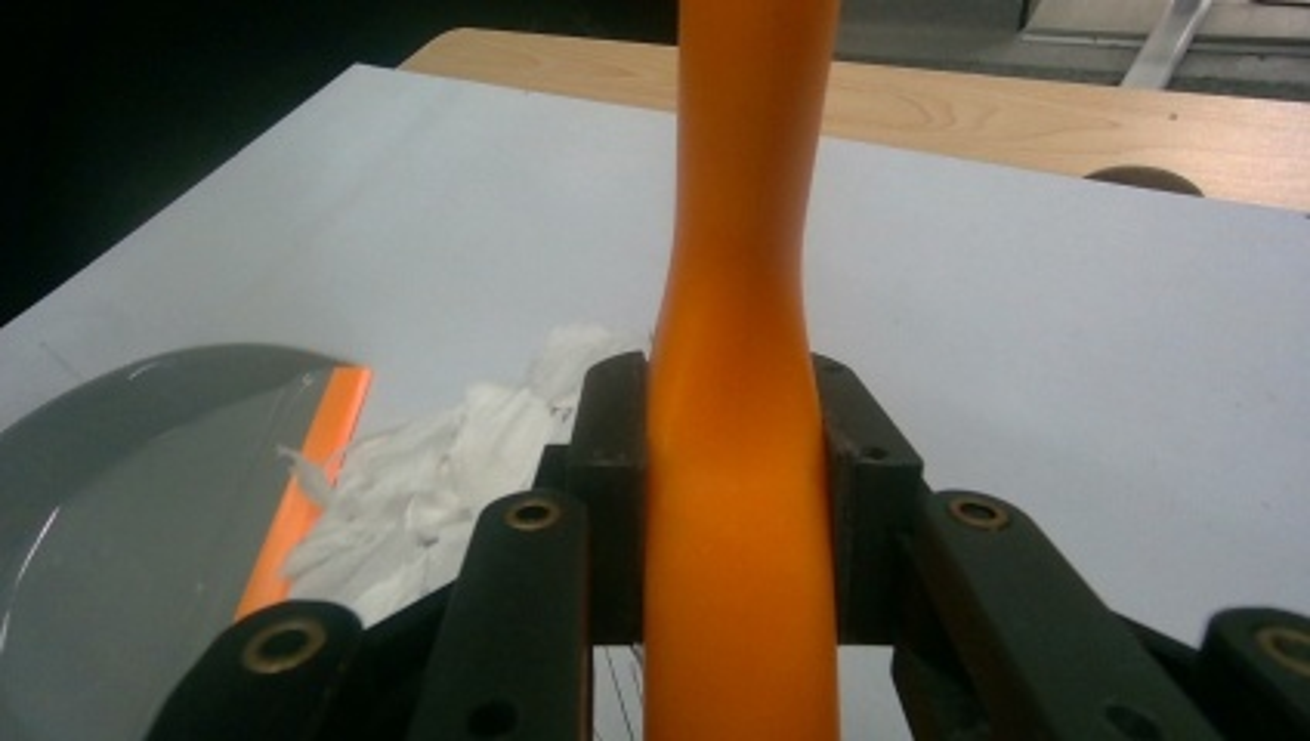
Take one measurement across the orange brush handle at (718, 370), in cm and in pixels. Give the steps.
Real span ≈ 2.1 cm
Edges: (653, 370), (811, 370)
Span in pixels = 811 - 653 = 158 px
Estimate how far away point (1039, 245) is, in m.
0.263
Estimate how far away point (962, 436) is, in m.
0.222
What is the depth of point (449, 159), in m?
0.408
